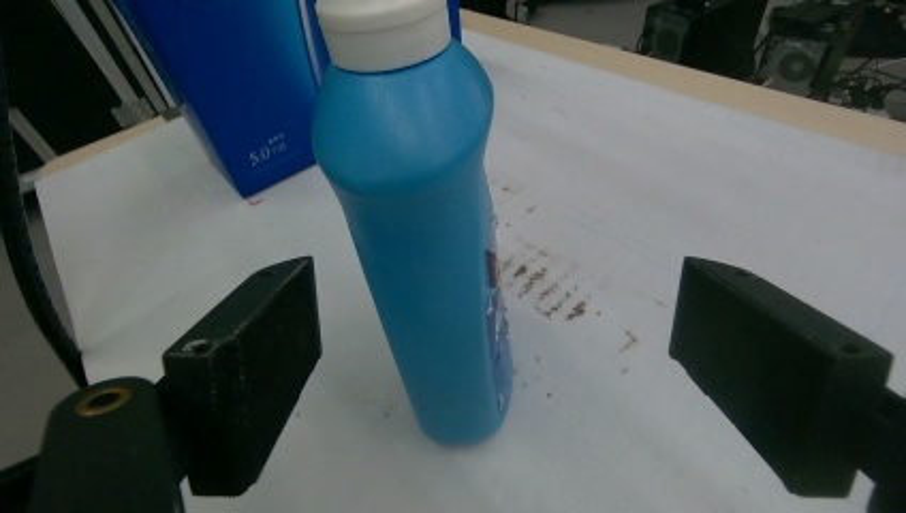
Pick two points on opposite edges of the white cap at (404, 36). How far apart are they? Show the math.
Real span ≈ 3.1 cm
Edge pixels: (325, 36), (449, 36)
Span in pixels = 449 - 325 = 124 px
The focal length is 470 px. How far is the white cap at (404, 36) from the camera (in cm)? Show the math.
Distance = focal length · real span / span in pixels = 470 · 3.1 / 124 = 11.8 cm
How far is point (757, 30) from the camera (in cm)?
154.2
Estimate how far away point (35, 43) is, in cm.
126.0
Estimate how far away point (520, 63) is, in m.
0.516
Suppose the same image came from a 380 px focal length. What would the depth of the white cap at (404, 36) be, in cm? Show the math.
Distance = focal length · real span / span in pixels = 380 · 3.1 / 124 = 9.5 cm
